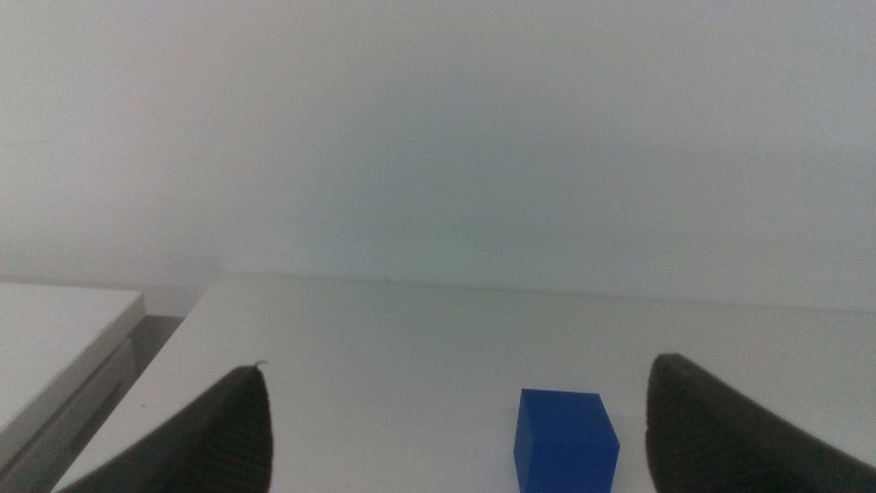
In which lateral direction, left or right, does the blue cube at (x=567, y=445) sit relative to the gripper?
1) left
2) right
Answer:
2)
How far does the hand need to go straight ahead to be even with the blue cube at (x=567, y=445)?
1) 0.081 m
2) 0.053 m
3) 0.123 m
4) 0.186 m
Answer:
4)
